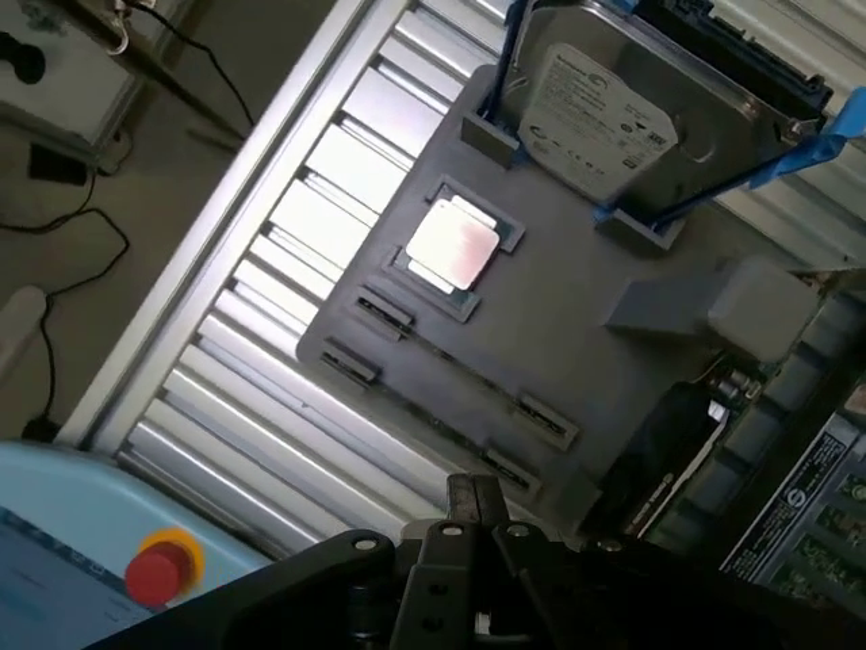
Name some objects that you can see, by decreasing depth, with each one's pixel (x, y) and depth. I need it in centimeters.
1. gray plastic block: [662, 538], 32.4 cm
2. gray plastic block: [688, 531], 32.3 cm
3. gray plastic block: [713, 486], 32.2 cm
4. gray plastic block: [758, 428], 31.9 cm
5. gray plastic block: [799, 377], 31.7 cm
6. gray plastic block: [828, 341], 31.5 cm
7. gray plastic block: [840, 313], 31.5 cm
8. silver CPU chip: [453, 243], 29.7 cm
9. green circuit board: [788, 581], 28.4 cm
10. gray plastic block: [481, 134], 28.1 cm
11. gray plastic block: [642, 240], 27.9 cm
12. green circuit board: [819, 555], 27.7 cm
13. green circuit board: [850, 527], 27.1 cm
14. silver hard drive: [646, 117], 19.8 cm
15. gray plastic block: [750, 306], 17.3 cm

